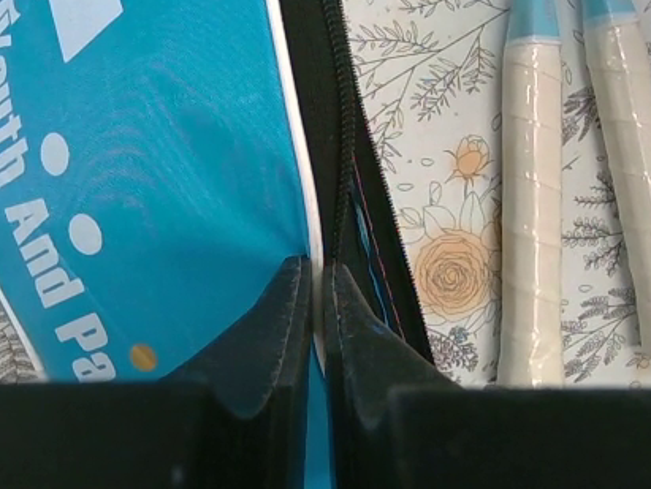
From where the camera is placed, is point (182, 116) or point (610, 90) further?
point (610, 90)

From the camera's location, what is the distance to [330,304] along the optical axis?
117 mm

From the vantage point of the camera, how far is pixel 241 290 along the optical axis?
0.15 meters

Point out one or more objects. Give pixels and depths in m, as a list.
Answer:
- blue cover (98, 100): 0.168 m

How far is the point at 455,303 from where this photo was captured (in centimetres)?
29.6

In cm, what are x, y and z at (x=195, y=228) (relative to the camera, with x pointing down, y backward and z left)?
(-0.4, -15.8, 3.3)

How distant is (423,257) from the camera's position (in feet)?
0.95

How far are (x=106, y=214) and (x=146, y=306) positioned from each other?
0.092ft

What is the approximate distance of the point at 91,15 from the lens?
0.544ft

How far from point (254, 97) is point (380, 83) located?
0.15 m

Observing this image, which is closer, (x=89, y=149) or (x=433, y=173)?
(x=89, y=149)

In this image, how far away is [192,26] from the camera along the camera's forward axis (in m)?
0.15

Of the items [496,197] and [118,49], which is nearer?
[118,49]

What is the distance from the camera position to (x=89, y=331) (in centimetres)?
19.2

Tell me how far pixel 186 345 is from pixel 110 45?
3.30 inches

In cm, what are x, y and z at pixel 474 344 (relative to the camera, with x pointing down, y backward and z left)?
(4.7, -29.9, -7.1)

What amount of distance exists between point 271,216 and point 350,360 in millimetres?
62

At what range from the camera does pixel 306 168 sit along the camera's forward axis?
0.14 meters
